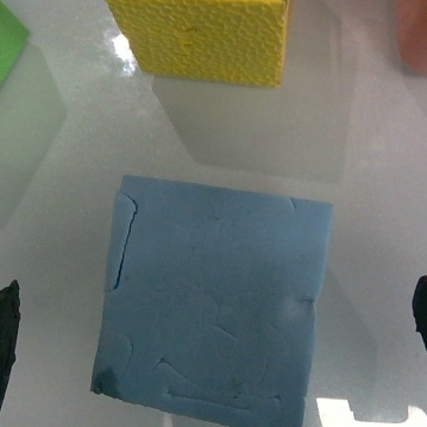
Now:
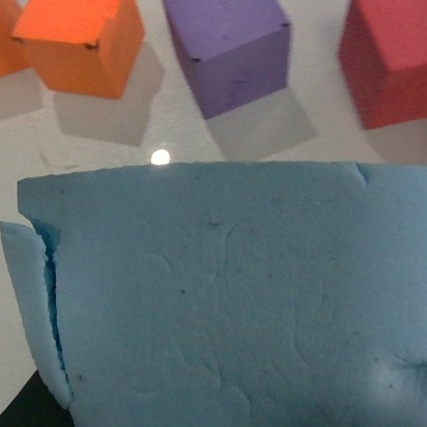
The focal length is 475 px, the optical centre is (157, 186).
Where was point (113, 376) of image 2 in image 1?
moved
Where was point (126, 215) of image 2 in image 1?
moved
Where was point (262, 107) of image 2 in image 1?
out of view
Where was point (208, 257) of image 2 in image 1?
moved
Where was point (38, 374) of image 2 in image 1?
on the gripper
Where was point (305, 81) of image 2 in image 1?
out of view
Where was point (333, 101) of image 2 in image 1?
out of view
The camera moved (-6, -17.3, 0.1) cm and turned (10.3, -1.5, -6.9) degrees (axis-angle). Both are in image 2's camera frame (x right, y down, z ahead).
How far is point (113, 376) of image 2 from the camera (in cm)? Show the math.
In image 1: it moved, so can't triangulate
Depth ≈ 6.9 cm
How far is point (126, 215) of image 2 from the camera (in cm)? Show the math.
In image 1: it moved, so can't triangulate
Depth ≈ 7.0 cm
